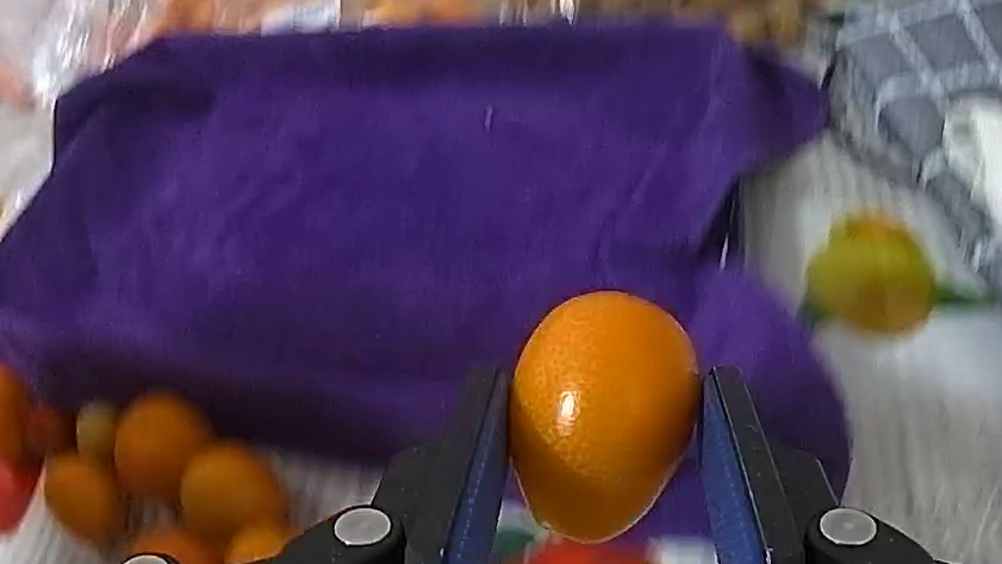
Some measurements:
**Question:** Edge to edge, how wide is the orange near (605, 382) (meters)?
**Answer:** 0.028 meters

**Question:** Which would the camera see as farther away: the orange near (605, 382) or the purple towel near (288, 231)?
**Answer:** The purple towel

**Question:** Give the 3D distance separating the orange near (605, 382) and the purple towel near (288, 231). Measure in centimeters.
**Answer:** 23.5 centimeters

